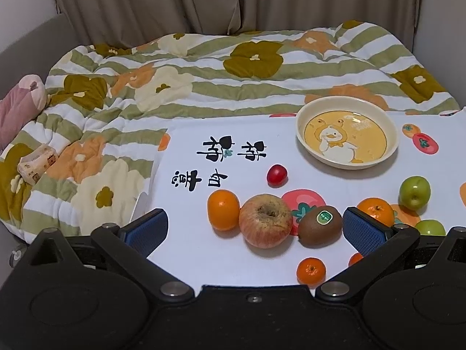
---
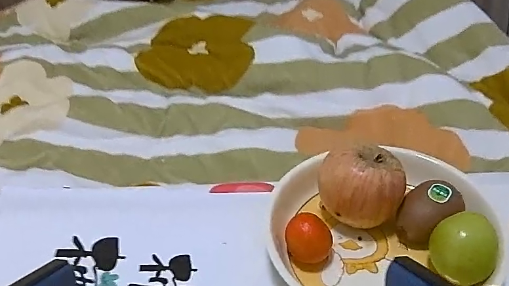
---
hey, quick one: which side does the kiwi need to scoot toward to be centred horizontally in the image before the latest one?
left
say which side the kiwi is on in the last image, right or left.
right
